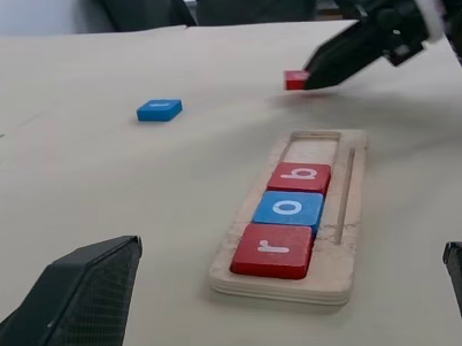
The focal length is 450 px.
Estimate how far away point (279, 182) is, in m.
0.238
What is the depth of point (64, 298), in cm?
6.7
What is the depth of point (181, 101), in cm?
37.7
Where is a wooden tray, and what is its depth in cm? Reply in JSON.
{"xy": [326, 284], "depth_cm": 17.0}
